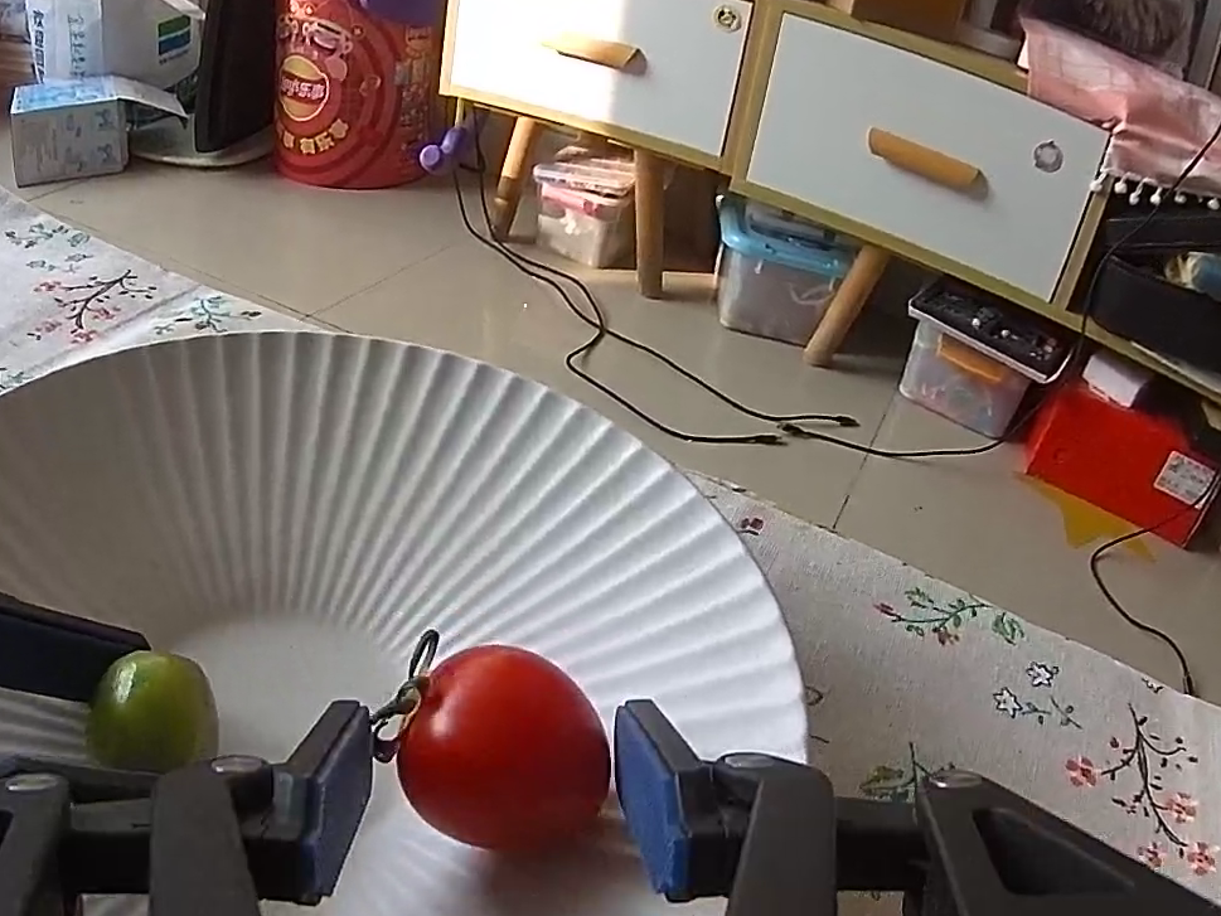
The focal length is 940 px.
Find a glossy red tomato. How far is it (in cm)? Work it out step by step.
Location: (507, 746)
Edges: (466, 844), (554, 664)
Size in the image = √((554 − 466)² + (844 − 664)²) = 200 px
Real size ≈ 3.2 cm
Depth = focal length × real size / size in the image = 940 × 3.2 / 200 = 15.0 cm
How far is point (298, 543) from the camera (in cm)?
22.7
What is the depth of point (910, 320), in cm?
100.2
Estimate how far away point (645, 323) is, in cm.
108.0
